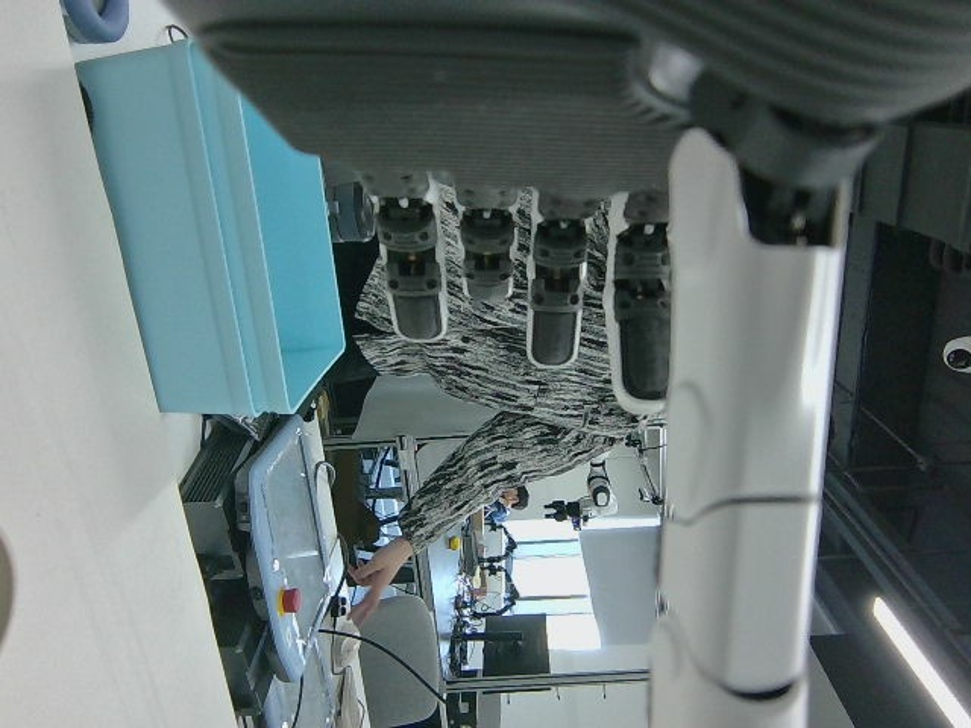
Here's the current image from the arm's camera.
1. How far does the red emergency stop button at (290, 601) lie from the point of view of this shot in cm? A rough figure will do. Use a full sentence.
From the viewpoint of this photo, the red emergency stop button at (290, 601) is 86 centimeters away.
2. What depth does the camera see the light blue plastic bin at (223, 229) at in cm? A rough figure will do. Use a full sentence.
The light blue plastic bin at (223, 229) lies at roughly 59 centimeters from the camera.
